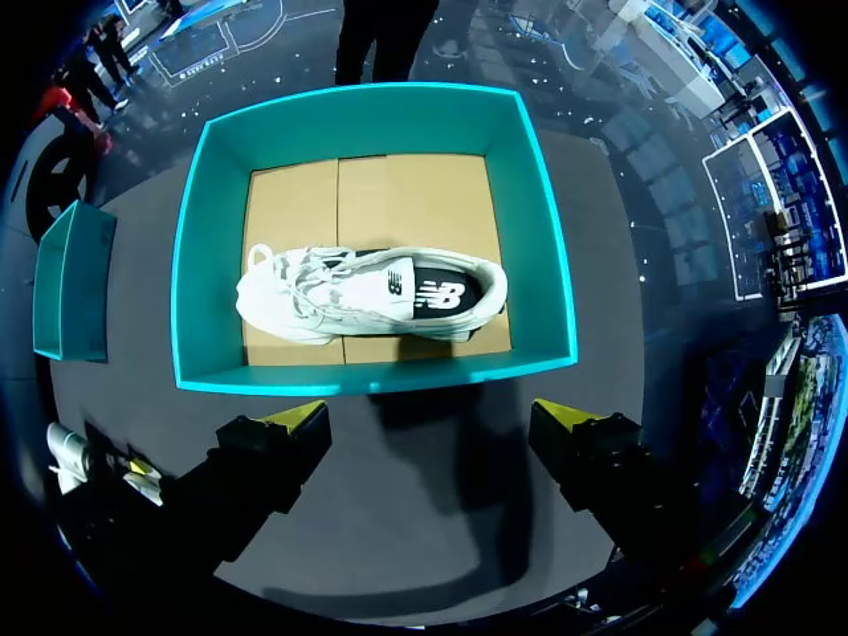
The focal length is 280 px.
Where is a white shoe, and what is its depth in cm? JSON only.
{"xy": [371, 294], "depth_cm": 24.0}
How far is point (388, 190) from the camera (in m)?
0.351
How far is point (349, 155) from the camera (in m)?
0.344
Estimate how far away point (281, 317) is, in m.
0.250
